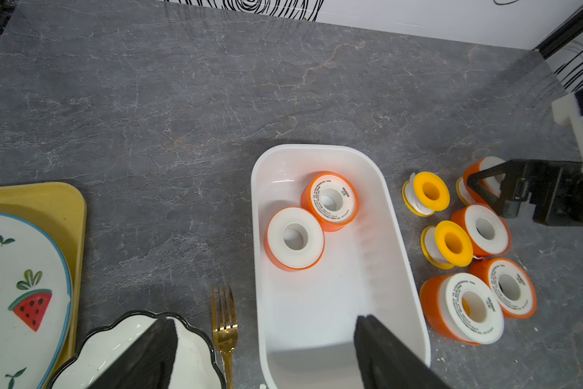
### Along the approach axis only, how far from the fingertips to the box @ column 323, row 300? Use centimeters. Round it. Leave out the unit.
14

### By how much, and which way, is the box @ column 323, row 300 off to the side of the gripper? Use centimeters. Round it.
right by 7

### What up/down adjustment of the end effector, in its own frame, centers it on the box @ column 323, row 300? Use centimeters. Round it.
down by 15

